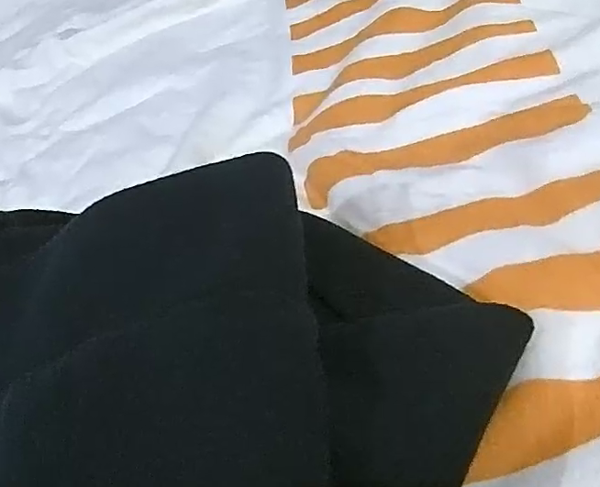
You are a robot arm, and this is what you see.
Operator: How far back from the lens is pixel (x=380, y=340) in cm? A rough figure will do. Answer in JSON.
Robot: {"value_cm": 13}
Operator: Which one is closer up, pixel (x=53, y=287) or pixel (x=43, y=30)? Answer in JSON.
Robot: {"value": "pixel (x=53, y=287)"}
Operator: Pixel (x=241, y=307) vs pixel (x=195, y=478), which is nearer the lens? Answer in JSON.
Robot: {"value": "pixel (x=195, y=478)"}
Operator: Pixel (x=438, y=441) or pixel (x=350, y=196): which one is nearer the camera? Answer in JSON.
Robot: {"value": "pixel (x=438, y=441)"}
Operator: How far off is pixel (x=43, y=30) from pixel (x=195, y=478) in cm? A rough figure will do. Answer in JSON.
Robot: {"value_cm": 41}
